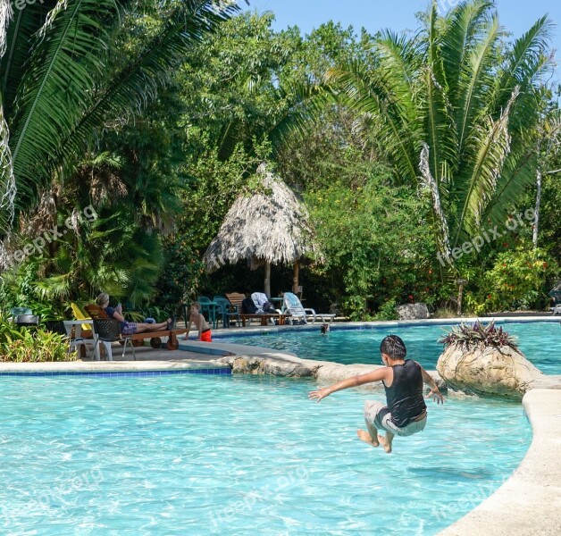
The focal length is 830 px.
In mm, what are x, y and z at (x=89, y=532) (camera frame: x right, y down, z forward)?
(-1273, 1768, 5531)

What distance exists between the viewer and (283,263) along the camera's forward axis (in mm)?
22828

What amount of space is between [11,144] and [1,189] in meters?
0.68

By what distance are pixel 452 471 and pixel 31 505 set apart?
11.1 ft

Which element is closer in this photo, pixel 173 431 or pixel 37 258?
pixel 173 431

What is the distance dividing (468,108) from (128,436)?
18.6m

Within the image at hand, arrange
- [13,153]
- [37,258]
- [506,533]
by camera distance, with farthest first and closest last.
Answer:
[37,258] > [13,153] > [506,533]

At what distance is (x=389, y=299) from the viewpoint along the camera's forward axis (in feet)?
77.2

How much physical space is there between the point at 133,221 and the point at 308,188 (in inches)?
443

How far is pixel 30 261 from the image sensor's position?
15.9 m

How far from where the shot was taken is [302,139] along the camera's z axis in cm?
2830

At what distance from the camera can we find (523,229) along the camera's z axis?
26.5m

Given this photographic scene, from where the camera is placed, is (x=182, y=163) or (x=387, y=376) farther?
(x=182, y=163)

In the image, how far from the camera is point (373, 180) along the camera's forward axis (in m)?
23.1

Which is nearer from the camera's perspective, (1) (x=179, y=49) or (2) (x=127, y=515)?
(2) (x=127, y=515)

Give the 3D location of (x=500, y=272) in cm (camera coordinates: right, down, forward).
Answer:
(651, 15, 2448)

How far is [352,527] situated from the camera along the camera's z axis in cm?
562

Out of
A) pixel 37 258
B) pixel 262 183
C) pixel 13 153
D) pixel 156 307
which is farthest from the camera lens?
pixel 262 183

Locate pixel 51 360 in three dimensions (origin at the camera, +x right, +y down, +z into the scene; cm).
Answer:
(-347, 140, 1255)

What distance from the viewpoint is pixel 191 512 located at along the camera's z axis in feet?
19.6

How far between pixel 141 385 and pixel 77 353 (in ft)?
6.12

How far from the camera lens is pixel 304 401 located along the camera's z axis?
33.5 feet

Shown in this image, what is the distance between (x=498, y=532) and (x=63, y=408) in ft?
22.3
